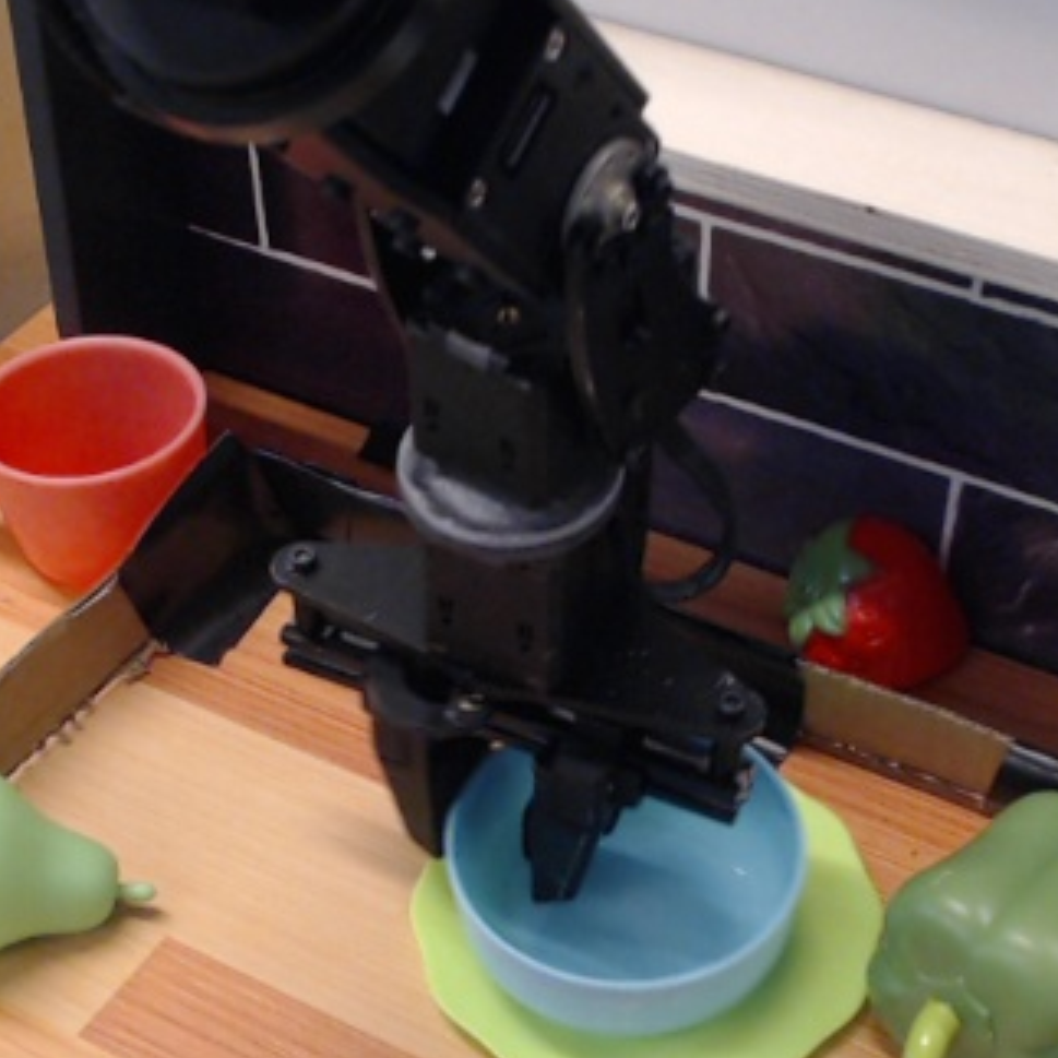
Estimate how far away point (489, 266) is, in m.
0.290
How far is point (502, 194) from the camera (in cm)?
27.7
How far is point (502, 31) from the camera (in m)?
0.265
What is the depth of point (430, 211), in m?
0.266
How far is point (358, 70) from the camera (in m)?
0.228
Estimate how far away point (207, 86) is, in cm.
22.8
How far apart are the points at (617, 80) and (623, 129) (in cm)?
0.8
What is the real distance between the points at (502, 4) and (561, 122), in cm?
2.0
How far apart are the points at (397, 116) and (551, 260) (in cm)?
4.4
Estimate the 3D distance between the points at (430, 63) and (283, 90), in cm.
3.9
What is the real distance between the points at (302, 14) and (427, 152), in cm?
4.9
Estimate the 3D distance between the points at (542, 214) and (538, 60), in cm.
2.4
